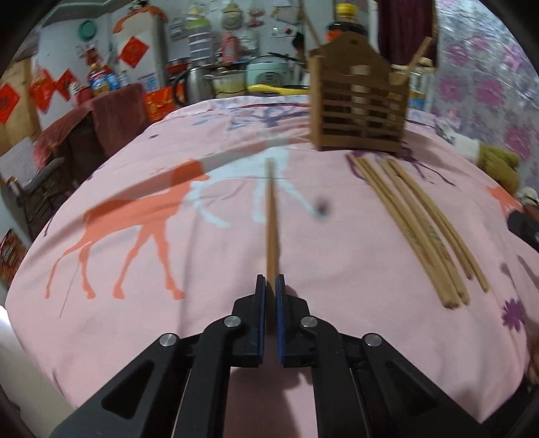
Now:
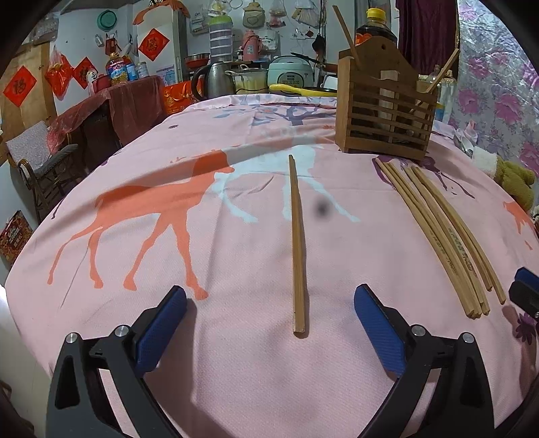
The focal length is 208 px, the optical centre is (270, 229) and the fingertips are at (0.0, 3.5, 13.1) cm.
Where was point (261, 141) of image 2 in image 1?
[235, 146]
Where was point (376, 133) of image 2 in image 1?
[349, 129]
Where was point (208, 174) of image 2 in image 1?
[185, 183]
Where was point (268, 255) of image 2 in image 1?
[241, 257]
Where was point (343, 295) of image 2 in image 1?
[313, 291]
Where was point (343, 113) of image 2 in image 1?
[315, 111]
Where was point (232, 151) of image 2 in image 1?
[206, 159]
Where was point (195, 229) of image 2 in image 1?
[173, 237]
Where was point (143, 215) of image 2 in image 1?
[127, 227]
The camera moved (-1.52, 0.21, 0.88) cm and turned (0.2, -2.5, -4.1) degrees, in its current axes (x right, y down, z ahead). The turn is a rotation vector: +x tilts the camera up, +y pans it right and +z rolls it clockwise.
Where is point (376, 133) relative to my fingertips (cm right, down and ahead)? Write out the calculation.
In image 1: (349, 129)
Lens distortion: too large to triangulate
Depth ≈ 23.5 cm
Right of the camera ≈ 14.5 cm
Down from the camera ≈ -13.2 cm
Offset = (right, down, depth) - fingertips = (14.5, -13.2, 23.5) - (0.0, 3.5, 13.1) = (14.5, -16.7, 10.4) cm
Is that point where the fingertips would close? no
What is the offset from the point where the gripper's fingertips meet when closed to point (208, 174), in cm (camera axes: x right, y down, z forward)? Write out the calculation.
In image 1: (185, 183)
Lens distortion: small
Without the rotation = (185, 183) rotated by (-0.2, 2.5, 4.1) degrees = (199, 179)
Parallax in x = 199 - 208 = -9 px, too small to triangulate
Depth ≈ 21.6 cm
Right of the camera ≈ -6.8 cm
Down from the camera ≈ -6.1 cm
Offset = (right, down, depth) - fingertips = (-6.8, -6.1, 21.6) - (0.0, 3.5, 13.1) = (-6.8, -9.6, 8.5) cm
Is that point where the fingertips would close? no
